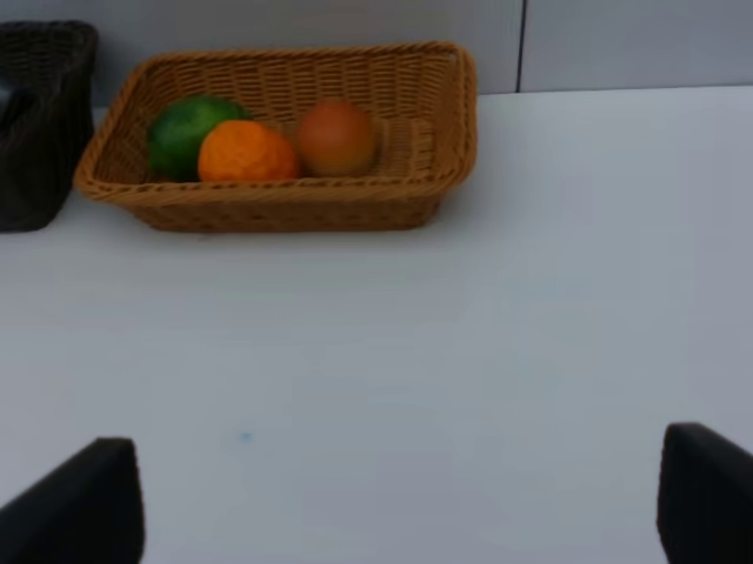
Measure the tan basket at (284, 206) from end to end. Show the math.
Real size ≈ 28.6 cm
Opposite edges: (88, 147), (476, 133)
Size in the image = √((476 − 88)² + (147 − 133)²) = 388 px
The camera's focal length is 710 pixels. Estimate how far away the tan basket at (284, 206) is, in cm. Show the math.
Distance = focal length × real size / size in the image = 710 × 28.6 / 388 = 52.3 cm
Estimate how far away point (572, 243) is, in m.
0.518
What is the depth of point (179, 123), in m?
0.540
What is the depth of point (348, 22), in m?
0.604
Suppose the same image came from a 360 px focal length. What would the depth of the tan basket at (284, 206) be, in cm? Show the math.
Distance = focal length × real size / size in the image = 360 × 28.6 / 388 = 26.5 cm
